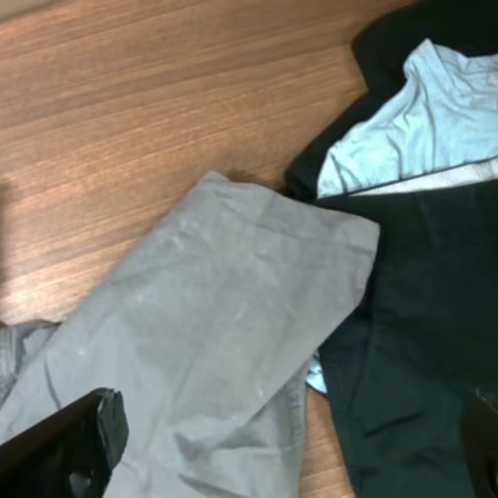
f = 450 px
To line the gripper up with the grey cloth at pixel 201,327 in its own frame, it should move 2.8 inches to the left and 5.0 inches down.
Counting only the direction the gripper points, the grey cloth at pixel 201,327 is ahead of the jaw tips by 8.5 inches.
